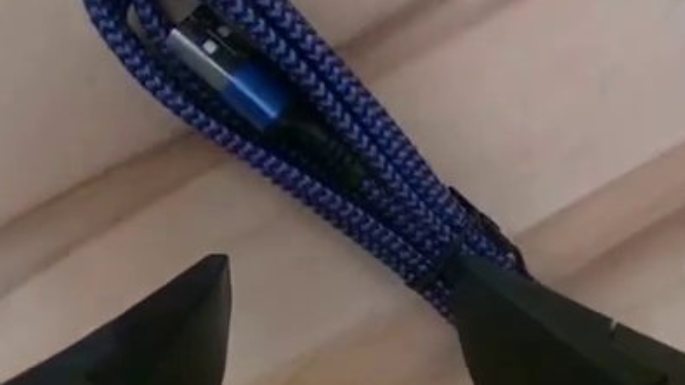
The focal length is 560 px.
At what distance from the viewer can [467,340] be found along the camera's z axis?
10.3 centimetres

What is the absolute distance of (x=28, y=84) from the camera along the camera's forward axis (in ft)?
0.32

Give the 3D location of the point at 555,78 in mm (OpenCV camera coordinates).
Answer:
(42, -22, 113)

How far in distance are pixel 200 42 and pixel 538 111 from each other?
0.220 feet

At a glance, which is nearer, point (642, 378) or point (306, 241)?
point (642, 378)

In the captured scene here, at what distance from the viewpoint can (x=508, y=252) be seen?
0.12 m

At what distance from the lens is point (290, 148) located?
0.10 meters

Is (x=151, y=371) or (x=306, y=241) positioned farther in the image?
(x=306, y=241)

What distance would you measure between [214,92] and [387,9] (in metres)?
0.04

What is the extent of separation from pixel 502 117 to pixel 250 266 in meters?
0.06

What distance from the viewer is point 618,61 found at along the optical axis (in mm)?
115

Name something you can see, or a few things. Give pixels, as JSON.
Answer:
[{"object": "blue braided USB cable", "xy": [309, 129]}]

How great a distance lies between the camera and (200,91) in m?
0.10

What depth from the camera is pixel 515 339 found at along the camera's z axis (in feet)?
0.28

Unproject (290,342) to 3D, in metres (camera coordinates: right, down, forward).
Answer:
(-0.011, 0.031, 0.117)

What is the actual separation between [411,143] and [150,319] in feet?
0.18

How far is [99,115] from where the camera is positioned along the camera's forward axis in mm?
101
